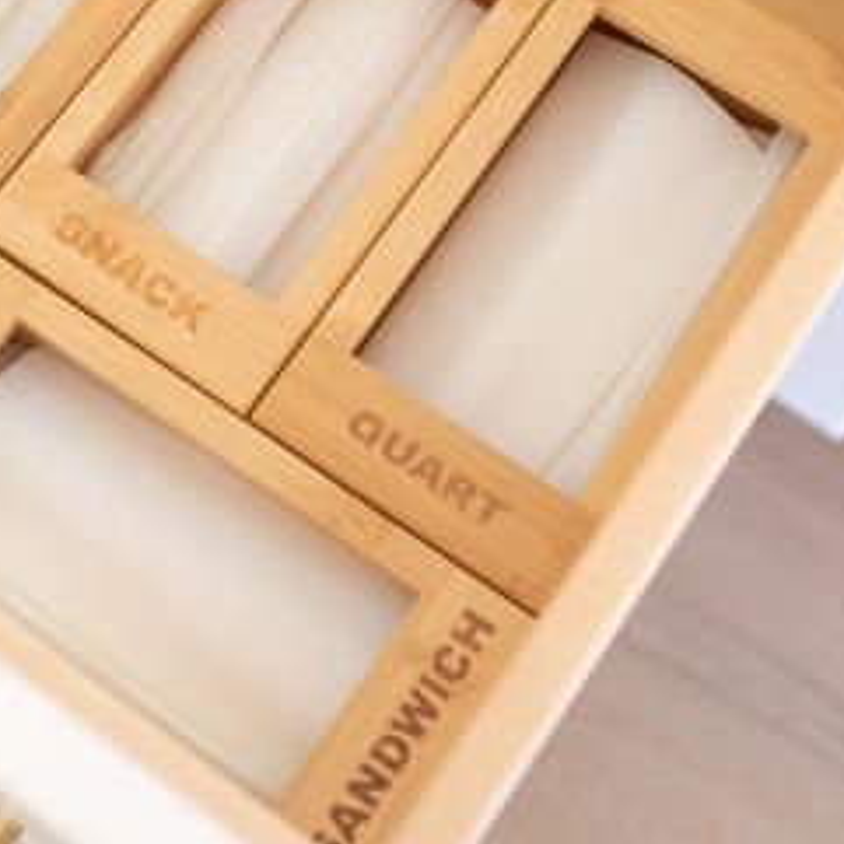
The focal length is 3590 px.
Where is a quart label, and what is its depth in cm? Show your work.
Position in the image: (422, 467)
Opposite edges: (351, 418), (502, 516)
Apparent size = √((502 − 351)² + (516 − 418)²) = 180 px
True size ≈ 5.5 cm
Distance = focal length × true size / apparent size = 3590 × 5.5 / 180 = 109.7 cm
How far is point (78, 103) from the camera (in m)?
1.157
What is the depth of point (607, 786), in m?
1.718
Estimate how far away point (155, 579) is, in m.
1.111
